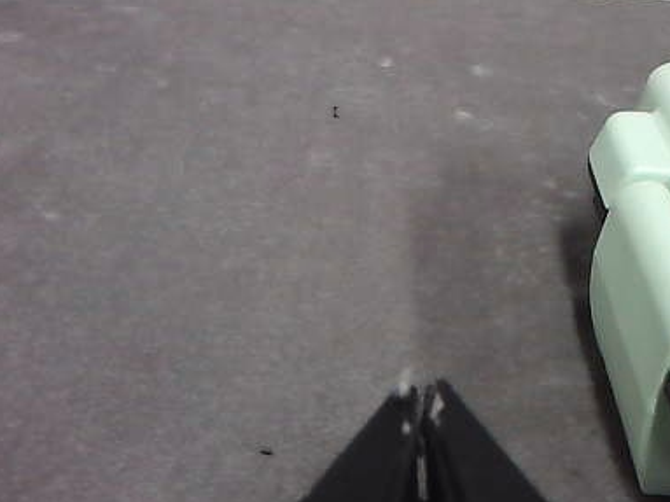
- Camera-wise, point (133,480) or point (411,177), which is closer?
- Point (133,480).
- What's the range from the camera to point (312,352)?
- 29.6 cm.
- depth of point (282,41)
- 53.4 cm.
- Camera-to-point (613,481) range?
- 25.2 cm.
